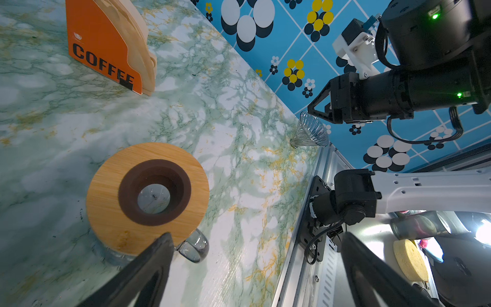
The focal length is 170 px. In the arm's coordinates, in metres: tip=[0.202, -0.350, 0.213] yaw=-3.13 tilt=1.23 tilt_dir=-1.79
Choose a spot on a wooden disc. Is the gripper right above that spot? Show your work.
Wooden disc: at (128, 237)
Going straight down, the gripper lands at: (170, 272)
Offset right in the picture ≈ -0.059 m
Offset up in the picture ≈ 0.013 m
Picture right, in the arm's axes = (cos(yaw), sin(yaw)) = (cos(-3.13), sin(-3.13)) = (-1.000, -0.012)
Picture up, in the arm's axes = (-sin(yaw), cos(yaw)) = (0.012, -1.000)
Move = offset right × picture right + offset up × picture up = -0.059 × (-1.000, -0.012) + 0.013 × (0.012, -1.000) = (0.059, -0.012) m
New position = tip + move = (0.202, -0.350) + (0.059, -0.012) = (0.261, -0.362) m
Length of the move = √(0.059² + (-0.012)²) = 0.060 m
Lined up (within 0.02 m)? 0.060 ≥ 0.02, so no
